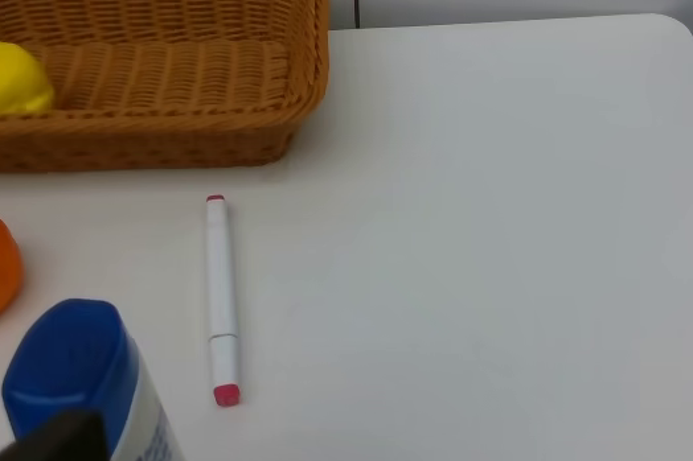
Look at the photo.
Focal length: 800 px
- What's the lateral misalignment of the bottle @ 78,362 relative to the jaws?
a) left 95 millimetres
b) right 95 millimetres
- a
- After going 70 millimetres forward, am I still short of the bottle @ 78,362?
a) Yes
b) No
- a
